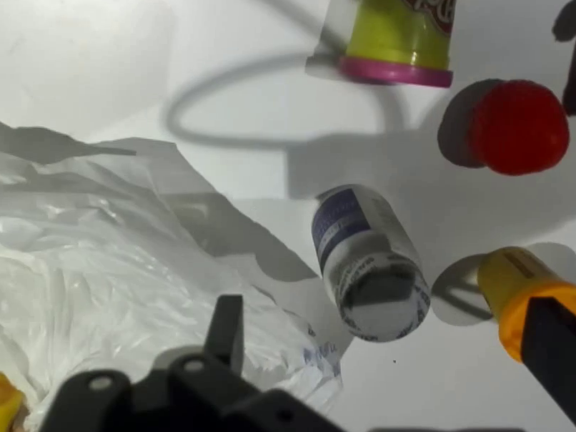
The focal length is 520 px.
Width-wise, the bottle @ (374, 282) comes in at 1.7 inches.
